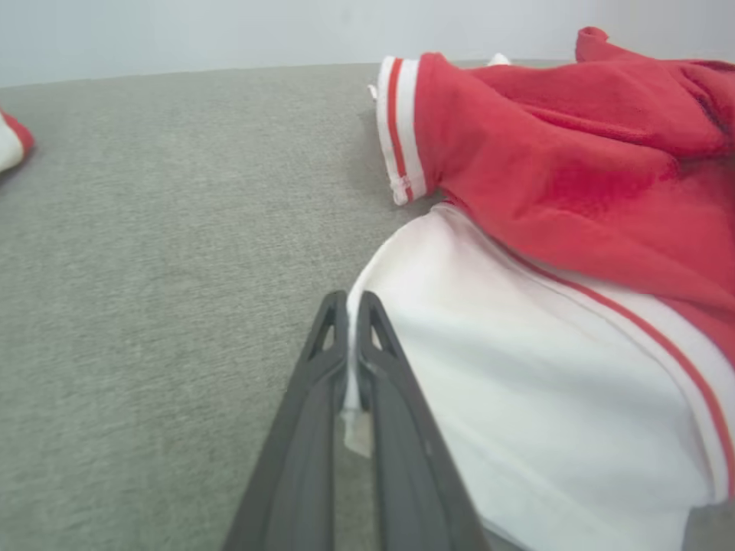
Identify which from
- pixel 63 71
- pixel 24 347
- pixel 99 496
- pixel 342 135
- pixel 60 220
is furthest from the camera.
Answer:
pixel 63 71

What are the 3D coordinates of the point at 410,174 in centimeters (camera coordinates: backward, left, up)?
(-17.1, -1.9, 4.5)

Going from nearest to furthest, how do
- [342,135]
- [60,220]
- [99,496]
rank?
1. [99,496]
2. [60,220]
3. [342,135]

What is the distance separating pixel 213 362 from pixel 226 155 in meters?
0.122

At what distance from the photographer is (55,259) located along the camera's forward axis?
0.442 feet

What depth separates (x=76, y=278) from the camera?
13.0 cm

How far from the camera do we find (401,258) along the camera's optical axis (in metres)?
0.147

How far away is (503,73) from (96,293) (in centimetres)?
22.7

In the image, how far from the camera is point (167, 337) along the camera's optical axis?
0.121 metres

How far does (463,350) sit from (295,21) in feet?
1.645

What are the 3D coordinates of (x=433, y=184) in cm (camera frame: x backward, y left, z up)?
(-17.5, -3.0, 4.2)

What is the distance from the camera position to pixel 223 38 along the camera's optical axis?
445 millimetres

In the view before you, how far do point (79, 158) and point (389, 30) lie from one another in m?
0.471

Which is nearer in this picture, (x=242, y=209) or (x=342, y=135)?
(x=242, y=209)

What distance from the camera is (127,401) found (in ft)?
0.349

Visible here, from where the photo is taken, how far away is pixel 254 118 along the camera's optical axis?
0.743 ft

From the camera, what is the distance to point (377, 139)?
0.736 ft

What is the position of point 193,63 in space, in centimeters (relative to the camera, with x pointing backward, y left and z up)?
(-45.1, 21.8, 26.8)

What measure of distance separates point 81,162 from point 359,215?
14.6 cm

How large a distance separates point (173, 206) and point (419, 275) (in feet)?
0.376

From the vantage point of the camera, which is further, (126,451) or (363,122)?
(363,122)

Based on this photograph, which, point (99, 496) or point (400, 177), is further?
point (400, 177)

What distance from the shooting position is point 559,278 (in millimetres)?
145
